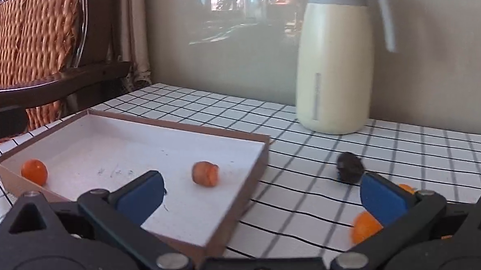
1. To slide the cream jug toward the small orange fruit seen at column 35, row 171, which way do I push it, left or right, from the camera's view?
left
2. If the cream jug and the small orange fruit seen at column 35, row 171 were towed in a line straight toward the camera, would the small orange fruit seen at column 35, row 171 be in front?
yes
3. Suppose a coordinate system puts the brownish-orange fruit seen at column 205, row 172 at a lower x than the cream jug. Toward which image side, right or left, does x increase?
right
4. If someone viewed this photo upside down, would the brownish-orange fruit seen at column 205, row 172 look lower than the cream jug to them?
no
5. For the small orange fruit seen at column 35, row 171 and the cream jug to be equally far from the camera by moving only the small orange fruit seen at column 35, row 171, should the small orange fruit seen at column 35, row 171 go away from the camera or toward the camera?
away from the camera
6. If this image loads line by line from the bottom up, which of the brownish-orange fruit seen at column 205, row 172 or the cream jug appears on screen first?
the brownish-orange fruit
